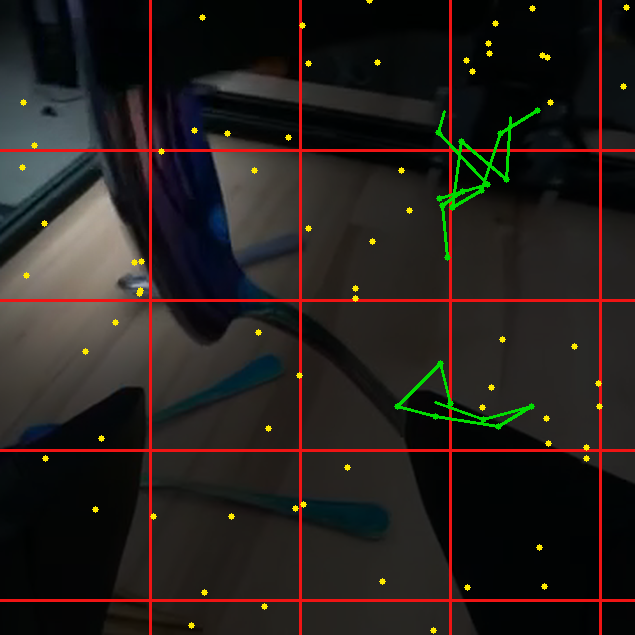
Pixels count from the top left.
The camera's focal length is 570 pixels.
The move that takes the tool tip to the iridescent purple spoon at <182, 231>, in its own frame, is 1.9 centimeters left, 3.6 centimeters up and 0.5 centimeters forward.
